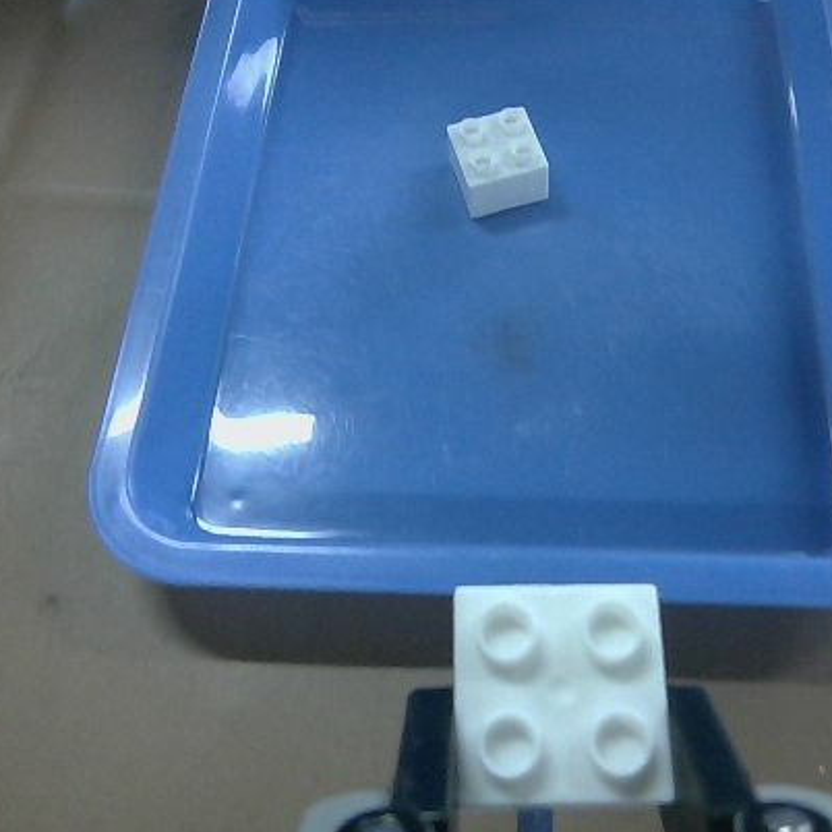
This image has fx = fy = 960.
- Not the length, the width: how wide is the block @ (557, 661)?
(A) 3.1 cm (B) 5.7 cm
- A
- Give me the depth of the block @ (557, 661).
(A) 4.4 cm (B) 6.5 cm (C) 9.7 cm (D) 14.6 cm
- D
